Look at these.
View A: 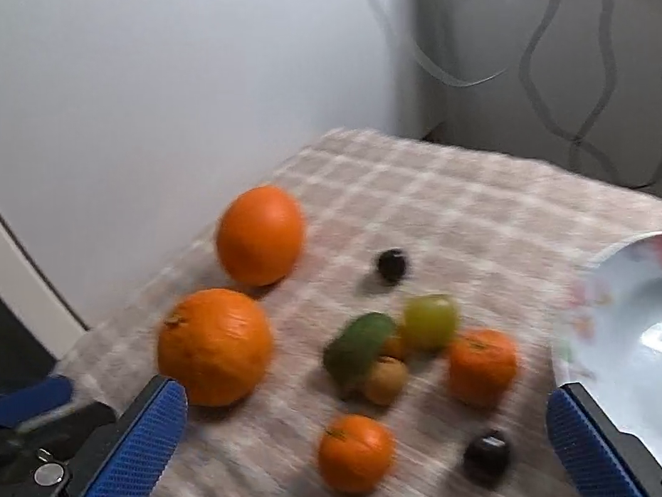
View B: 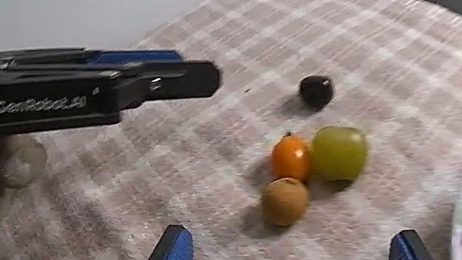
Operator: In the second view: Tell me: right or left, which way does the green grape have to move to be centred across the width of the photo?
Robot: left
